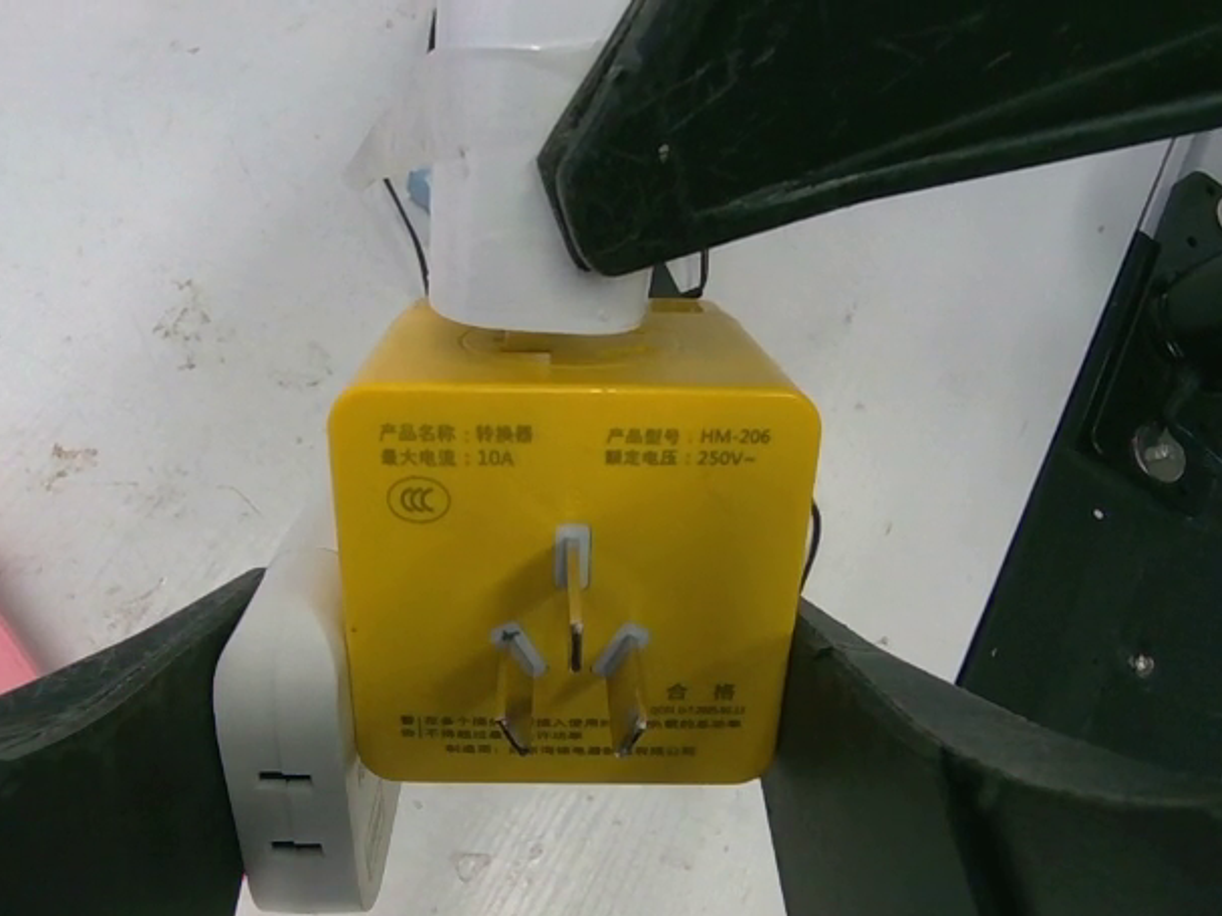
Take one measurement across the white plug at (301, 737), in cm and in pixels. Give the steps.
Physical size ≈ 4.9 cm
Endpoints: (264, 577), (341, 910)
Size in pixels = √((341 - 264)² + (910 - 577)²) = 342 px
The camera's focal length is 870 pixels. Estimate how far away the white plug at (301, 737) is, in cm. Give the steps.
Distance = focal length × physical size / size in pixels = 870 × 4.9 / 342 = 12.5 cm
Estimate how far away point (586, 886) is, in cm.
32.2
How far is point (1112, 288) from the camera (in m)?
0.46
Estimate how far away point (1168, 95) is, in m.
0.08
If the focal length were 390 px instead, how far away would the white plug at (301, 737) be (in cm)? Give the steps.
Distance = focal length × physical size / size in pixels = 390 × 4.9 / 342 = 5.6 cm
